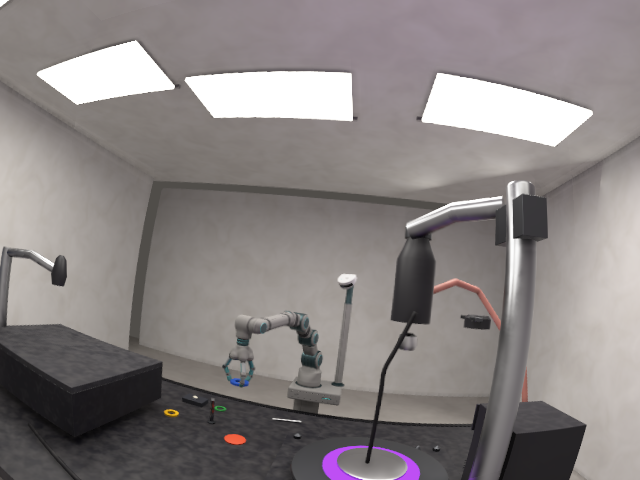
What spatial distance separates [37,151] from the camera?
251.0cm

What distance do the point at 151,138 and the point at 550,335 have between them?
5118 millimetres

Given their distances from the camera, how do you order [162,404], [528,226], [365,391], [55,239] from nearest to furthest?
1. [528,226]
2. [162,404]
3. [55,239]
4. [365,391]

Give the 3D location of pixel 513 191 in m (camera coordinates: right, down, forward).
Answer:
(0.529, -0.133, 0.772)

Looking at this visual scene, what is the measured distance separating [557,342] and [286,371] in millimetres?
3894

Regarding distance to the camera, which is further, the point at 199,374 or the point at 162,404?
the point at 199,374

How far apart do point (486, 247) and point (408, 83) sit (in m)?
3.76

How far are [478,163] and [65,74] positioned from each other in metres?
3.96

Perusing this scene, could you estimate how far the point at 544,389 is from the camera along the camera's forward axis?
9.083ft

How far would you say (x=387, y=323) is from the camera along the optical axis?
15.840 feet

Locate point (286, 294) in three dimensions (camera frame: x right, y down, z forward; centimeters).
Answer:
(-53.0, 86.3, 506.6)

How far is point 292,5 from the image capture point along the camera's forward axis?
140.9 centimetres

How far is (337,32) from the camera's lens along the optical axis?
1.59 meters

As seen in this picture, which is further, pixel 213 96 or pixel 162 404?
pixel 213 96

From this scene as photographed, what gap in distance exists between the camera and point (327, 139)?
3.04 m

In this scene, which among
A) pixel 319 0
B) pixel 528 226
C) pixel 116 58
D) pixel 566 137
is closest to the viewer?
pixel 528 226

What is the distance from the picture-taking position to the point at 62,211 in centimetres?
303.7

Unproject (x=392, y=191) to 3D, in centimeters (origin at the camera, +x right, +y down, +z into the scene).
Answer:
(99.0, -66.2, 432.0)

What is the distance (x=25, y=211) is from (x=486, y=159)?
4875 millimetres

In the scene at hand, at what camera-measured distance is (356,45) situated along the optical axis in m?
1.69

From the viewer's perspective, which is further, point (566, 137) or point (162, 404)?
point (566, 137)

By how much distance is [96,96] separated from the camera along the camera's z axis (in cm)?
225.8

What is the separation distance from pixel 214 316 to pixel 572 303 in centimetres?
509.4
